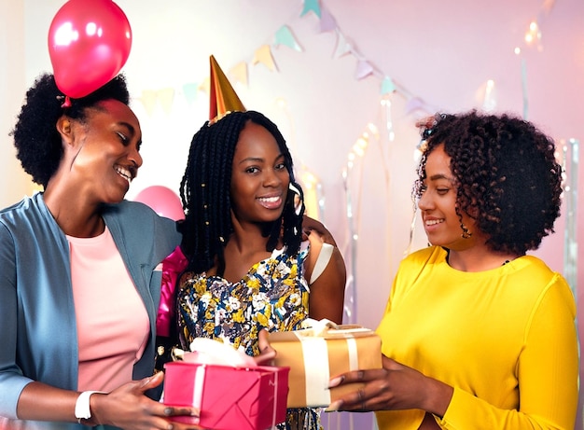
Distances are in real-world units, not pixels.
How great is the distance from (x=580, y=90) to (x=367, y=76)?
1.01 metres

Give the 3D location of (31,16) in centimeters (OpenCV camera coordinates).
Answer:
(-152, -116, 423)

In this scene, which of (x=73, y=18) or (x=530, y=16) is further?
(x=530, y=16)

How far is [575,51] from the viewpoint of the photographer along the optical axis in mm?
3320

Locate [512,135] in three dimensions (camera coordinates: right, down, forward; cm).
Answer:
(47, -17, 156)

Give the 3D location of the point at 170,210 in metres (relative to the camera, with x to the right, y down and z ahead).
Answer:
(-0.48, -0.02, 2.85)

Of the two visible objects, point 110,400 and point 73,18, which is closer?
point 110,400

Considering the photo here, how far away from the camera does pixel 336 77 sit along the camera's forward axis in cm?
375

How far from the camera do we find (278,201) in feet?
6.27

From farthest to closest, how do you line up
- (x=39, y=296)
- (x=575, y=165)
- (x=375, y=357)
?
(x=575, y=165)
(x=39, y=296)
(x=375, y=357)

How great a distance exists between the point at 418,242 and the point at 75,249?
2.12 meters

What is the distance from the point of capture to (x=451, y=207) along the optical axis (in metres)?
1.56

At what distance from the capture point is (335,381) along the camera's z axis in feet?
4.32

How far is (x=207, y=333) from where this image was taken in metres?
1.85

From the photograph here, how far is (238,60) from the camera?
3945 mm

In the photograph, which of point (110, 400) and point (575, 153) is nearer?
point (110, 400)

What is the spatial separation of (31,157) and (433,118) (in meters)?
1.04

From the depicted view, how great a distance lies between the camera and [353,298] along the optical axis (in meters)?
3.75

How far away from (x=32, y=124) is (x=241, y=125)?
55cm

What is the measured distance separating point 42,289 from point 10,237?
0.48 feet

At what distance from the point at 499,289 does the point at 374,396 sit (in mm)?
360

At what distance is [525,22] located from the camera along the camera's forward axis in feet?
11.1

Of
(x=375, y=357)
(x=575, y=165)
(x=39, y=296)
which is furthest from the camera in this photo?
(x=575, y=165)
